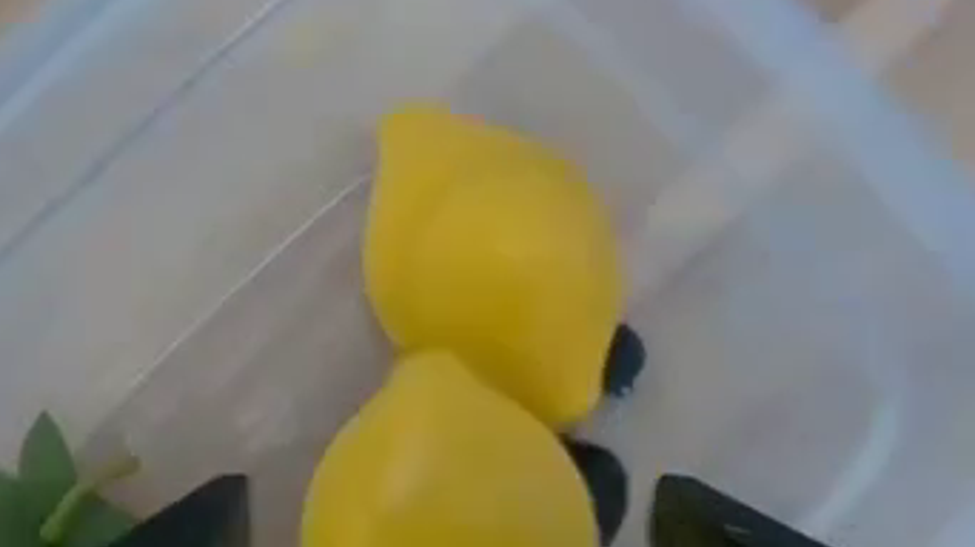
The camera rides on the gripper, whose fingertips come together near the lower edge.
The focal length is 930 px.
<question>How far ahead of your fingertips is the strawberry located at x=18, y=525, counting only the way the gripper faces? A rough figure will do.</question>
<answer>Around 7 cm to go.</answer>
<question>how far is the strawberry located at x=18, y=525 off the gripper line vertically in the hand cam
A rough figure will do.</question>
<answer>Moving 4 cm down aligns it.</answer>
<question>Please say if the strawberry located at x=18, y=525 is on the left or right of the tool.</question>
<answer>Looks like left.</answer>
